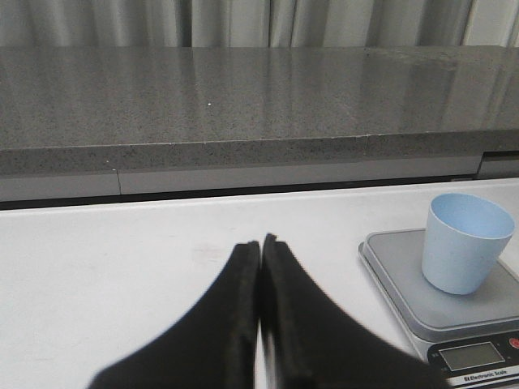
What is the longest dimension of the cup? Answer: A ruler laid along the cup would read about 3.9 inches.
